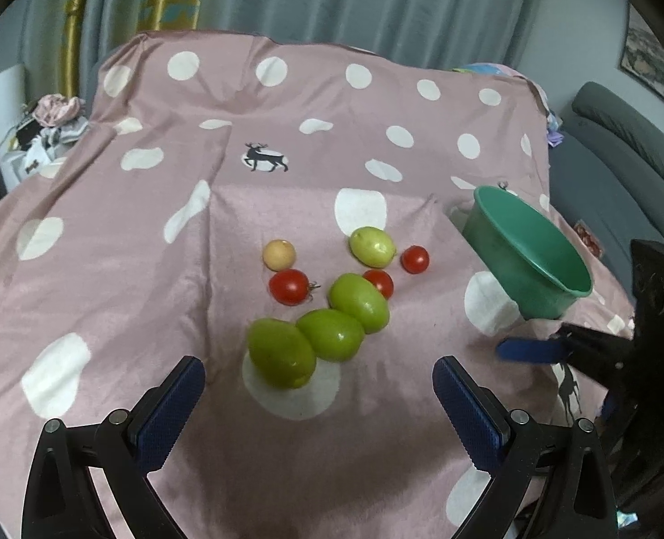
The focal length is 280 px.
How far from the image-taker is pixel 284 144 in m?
0.424

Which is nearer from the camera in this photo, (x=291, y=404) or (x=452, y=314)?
(x=291, y=404)

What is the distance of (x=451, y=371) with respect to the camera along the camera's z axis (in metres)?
0.092

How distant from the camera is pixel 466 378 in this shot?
0.283 feet

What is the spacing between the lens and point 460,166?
58.5 cm

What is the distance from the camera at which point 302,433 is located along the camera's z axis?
0.465 ft

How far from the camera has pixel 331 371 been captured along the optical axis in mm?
179

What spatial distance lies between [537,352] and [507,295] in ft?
0.311

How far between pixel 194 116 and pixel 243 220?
14.81 inches

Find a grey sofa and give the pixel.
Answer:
(613, 150)

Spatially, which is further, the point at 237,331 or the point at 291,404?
the point at 237,331

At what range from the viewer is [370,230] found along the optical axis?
0.257m

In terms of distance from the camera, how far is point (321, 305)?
0.713ft

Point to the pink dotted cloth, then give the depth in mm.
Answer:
(98, 250), 189 mm

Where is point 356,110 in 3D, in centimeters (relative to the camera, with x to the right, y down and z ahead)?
(5.8, -35.6, 54.3)

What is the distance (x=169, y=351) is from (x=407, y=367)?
163mm

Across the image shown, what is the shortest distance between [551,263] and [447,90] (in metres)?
0.533

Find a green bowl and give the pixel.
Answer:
[533,258]

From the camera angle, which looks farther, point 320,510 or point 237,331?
point 237,331

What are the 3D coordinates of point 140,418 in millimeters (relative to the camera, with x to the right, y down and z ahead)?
(-56, 43, 58)

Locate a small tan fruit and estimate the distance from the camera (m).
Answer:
(280, 253), 0.221 m
